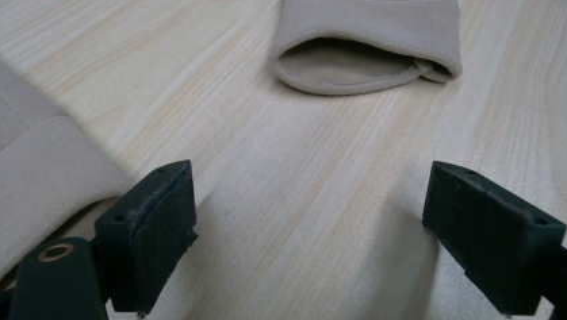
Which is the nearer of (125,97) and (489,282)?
(489,282)

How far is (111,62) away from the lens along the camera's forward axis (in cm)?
14.0

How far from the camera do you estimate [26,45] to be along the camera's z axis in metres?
0.145

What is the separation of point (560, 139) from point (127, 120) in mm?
181

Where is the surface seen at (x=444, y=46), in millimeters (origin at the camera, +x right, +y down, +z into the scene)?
(72, -51, 131)

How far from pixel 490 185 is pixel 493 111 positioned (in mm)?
72

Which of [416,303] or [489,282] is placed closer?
[489,282]

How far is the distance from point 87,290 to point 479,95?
15.5cm

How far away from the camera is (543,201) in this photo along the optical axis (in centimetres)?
10.8

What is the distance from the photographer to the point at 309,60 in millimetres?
138

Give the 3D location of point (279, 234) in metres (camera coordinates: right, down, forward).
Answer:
(-0.001, 0.026, 0.103)

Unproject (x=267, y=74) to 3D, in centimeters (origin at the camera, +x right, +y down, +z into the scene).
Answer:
(-0.8, -4.0, 13.6)

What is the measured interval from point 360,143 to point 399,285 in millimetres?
54

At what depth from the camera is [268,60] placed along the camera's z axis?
0.141 metres

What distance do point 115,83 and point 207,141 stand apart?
5.5cm

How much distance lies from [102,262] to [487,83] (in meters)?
0.162

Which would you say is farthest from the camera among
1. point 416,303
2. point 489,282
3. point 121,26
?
point 121,26

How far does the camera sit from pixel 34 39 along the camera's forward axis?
14.7 centimetres

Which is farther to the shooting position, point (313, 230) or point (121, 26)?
point (121, 26)

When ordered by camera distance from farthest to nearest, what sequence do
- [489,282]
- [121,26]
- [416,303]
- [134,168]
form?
[121,26] → [134,168] → [416,303] → [489,282]

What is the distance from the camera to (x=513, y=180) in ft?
0.367

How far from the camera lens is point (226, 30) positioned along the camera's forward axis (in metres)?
0.150

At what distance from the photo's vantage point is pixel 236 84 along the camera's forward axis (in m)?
0.134
